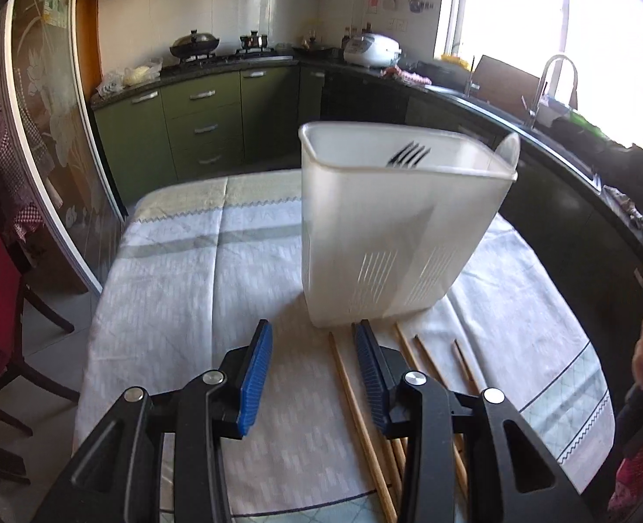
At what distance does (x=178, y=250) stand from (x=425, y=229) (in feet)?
0.862

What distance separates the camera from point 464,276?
0.284 metres

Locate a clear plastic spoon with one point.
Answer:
[507,148]

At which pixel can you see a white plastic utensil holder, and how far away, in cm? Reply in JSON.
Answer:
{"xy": [385, 220], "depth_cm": 14.4}

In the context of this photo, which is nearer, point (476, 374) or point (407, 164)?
point (407, 164)

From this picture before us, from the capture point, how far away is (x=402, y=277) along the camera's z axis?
0.192m

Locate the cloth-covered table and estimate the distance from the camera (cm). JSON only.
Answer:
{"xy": [185, 281], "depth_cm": 25.4}

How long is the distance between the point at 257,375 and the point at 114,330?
0.214 m

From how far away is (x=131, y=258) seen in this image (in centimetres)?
26.7

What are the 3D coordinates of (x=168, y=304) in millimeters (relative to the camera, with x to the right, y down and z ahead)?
(-151, 43, 233)

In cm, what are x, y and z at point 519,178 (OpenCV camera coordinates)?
(63.2, -26.3, 65.2)

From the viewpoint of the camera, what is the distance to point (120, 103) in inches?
36.18

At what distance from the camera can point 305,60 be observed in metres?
1.297

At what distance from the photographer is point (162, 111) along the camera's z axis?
110.8 cm

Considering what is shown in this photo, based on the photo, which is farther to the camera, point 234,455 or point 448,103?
point 448,103

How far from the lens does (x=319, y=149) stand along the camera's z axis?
0.162m

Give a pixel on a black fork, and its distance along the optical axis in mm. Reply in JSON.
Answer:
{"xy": [409, 154], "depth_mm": 174}

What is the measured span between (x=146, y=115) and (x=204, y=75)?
0.383 metres

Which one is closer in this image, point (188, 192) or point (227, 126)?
point (188, 192)

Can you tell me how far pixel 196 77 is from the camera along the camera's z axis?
3.576ft

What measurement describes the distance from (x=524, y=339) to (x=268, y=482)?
0.288 m
